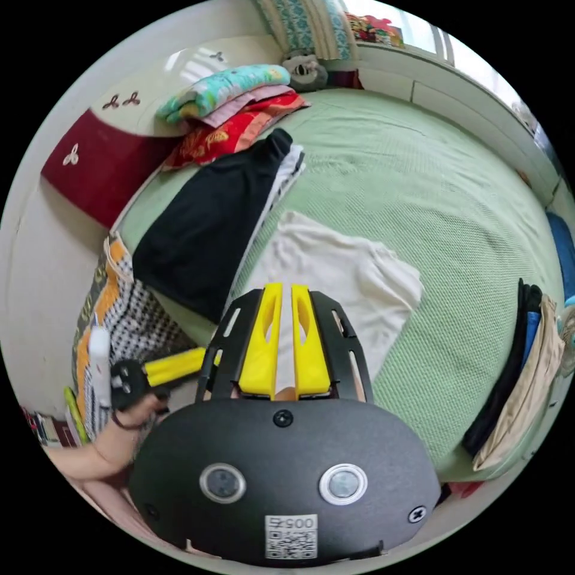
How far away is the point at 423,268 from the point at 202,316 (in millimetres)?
473

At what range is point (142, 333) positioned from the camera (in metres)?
0.528

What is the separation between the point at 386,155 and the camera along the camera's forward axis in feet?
1.150

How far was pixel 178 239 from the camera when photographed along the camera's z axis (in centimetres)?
31.8

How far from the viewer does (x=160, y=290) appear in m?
0.326

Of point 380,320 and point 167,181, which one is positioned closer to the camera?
point 380,320

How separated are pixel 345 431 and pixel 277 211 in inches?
15.23

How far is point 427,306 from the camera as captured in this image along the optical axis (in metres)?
0.245

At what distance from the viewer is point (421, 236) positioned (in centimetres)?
27.7

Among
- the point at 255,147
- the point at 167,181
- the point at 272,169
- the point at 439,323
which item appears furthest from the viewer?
the point at 167,181

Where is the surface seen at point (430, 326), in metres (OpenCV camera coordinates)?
(0.250, 0.062, 0.235)

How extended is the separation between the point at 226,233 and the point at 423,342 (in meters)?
0.419

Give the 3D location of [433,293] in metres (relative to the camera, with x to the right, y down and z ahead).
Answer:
(0.266, 0.003, 0.246)

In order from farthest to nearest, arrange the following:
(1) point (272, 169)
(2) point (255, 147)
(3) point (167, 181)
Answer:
(3) point (167, 181) → (2) point (255, 147) → (1) point (272, 169)

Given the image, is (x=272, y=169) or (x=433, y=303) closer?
(x=433, y=303)

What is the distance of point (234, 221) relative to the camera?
305mm

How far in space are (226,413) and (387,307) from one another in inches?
11.39

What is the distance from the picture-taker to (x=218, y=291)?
1.008 feet

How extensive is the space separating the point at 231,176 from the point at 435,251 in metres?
0.482

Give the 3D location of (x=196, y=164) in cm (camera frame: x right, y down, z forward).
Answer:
(-40.8, -55.2, 54.1)

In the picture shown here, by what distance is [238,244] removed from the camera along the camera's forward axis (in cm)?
30.3

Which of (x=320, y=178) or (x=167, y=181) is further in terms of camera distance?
(x=167, y=181)

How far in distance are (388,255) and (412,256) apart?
5.5 centimetres
